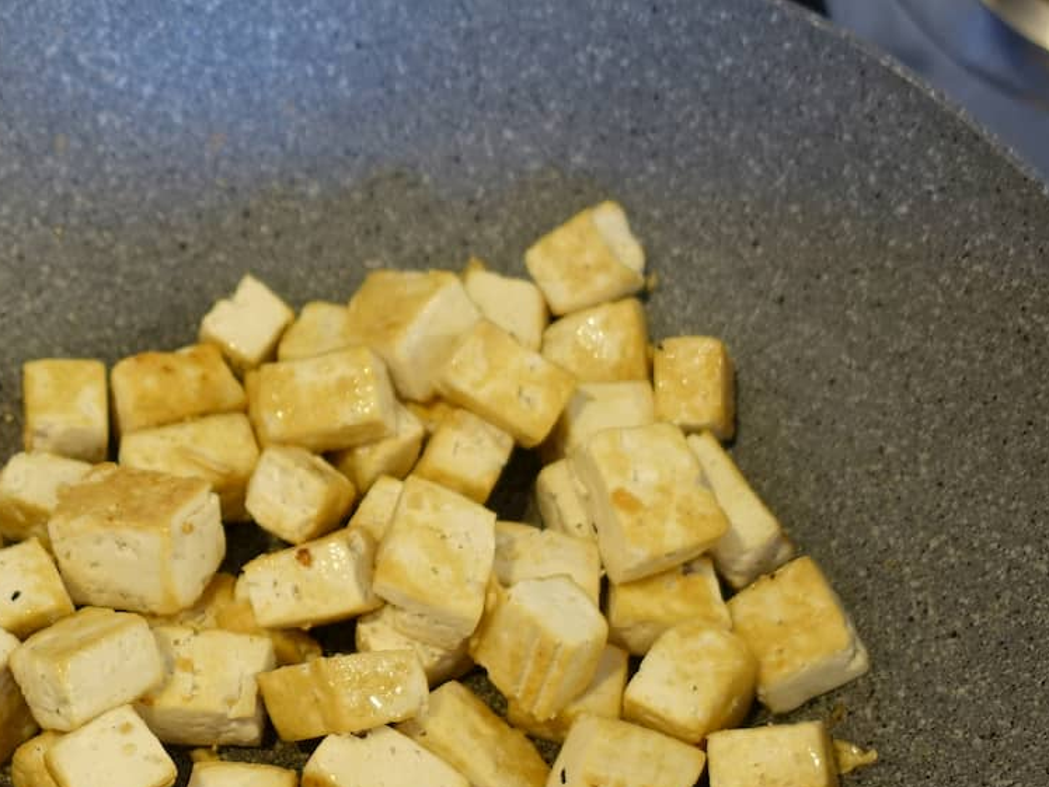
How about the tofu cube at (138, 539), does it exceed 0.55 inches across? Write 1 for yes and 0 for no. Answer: 1
